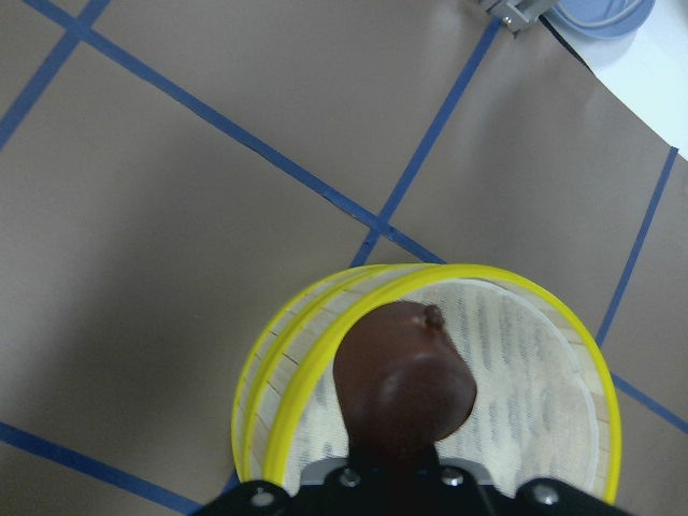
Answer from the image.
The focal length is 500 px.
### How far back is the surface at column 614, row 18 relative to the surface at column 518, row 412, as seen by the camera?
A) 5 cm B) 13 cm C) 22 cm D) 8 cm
C

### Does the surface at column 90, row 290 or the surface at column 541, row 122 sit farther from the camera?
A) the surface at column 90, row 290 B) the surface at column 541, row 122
B

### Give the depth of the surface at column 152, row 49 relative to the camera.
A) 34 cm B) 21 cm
A

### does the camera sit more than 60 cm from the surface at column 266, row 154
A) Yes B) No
B

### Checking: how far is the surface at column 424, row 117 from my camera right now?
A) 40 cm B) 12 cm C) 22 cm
A

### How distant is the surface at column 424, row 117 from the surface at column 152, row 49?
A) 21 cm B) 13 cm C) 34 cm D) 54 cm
A

